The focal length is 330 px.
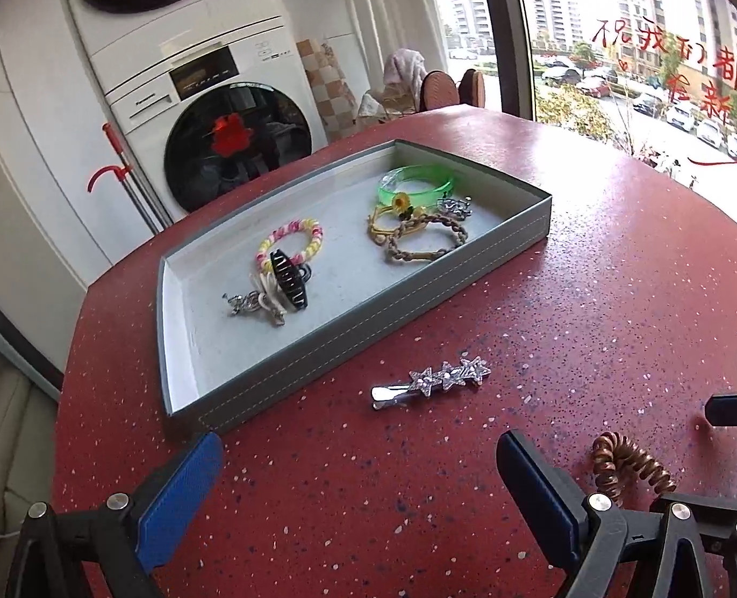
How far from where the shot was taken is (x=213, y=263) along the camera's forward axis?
0.310 meters

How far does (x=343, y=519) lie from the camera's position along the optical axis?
12.6 cm

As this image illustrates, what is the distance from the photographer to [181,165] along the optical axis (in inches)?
33.59

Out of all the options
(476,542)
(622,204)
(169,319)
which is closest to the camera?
(476,542)

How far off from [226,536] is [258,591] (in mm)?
35

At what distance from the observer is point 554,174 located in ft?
1.009

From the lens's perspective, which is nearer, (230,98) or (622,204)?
(622,204)

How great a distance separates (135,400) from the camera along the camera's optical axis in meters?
0.208

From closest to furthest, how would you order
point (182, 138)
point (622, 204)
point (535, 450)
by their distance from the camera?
1. point (535, 450)
2. point (622, 204)
3. point (182, 138)

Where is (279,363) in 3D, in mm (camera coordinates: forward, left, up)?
(162, 45, -32)

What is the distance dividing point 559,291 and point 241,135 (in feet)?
3.365

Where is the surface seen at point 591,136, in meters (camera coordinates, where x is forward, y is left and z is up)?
(3.424, -3.067, 2.359)

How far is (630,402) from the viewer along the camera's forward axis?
129mm

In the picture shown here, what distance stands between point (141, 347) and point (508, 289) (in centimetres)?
30.9

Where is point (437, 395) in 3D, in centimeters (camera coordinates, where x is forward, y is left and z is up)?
(16.3, -3.6, -4.9)

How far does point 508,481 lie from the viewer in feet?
0.301

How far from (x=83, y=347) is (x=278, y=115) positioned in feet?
3.037

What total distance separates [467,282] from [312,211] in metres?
0.188

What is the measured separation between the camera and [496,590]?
88 millimetres

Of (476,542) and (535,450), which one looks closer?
(535,450)

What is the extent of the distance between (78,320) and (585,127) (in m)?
5.302

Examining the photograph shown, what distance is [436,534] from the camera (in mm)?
114

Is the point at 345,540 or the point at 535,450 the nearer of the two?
the point at 535,450
